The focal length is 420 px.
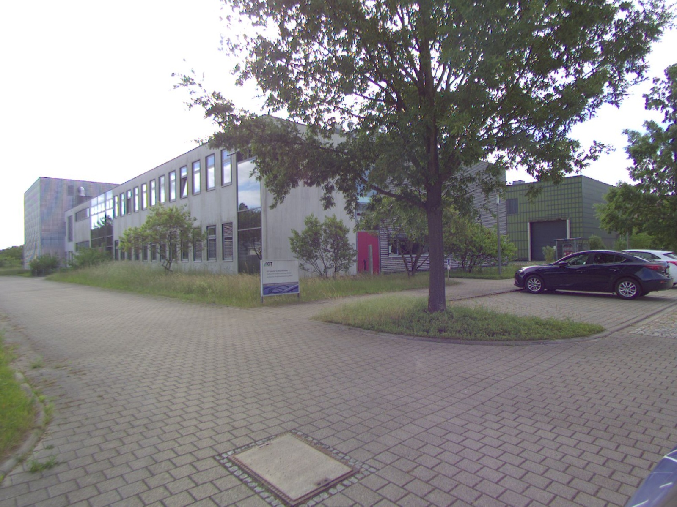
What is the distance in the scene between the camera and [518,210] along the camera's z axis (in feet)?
185

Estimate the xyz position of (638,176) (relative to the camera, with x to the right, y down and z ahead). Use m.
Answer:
(19.80, -4.92, 27.65)

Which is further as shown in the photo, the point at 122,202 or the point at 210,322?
the point at 122,202

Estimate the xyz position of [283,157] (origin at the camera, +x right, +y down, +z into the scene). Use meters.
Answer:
(-1.10, -1.83, 8.30)

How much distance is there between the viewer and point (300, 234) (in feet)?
70.1

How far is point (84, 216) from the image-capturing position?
156ft

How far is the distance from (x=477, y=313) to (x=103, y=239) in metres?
41.8

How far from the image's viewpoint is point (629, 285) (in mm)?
12439

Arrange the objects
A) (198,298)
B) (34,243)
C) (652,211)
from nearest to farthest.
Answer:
(198,298) < (652,211) < (34,243)

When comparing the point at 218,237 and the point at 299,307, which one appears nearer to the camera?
the point at 299,307

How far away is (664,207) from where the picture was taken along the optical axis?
97.9ft

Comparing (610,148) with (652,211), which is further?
(652,211)

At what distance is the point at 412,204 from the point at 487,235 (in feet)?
54.9

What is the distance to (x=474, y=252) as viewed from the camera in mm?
22137

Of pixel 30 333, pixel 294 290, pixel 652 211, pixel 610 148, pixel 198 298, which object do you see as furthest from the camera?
pixel 652 211

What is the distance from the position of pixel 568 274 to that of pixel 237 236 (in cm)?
1732

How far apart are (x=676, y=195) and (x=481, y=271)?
14.4 metres

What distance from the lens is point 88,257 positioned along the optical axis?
33173 mm

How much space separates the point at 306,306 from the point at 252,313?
1.48 m

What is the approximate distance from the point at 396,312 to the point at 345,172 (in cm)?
287

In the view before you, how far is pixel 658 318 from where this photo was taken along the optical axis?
879cm

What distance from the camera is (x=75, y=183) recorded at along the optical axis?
57.2 m

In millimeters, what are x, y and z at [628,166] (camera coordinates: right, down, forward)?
(21604, -6265, 31155)
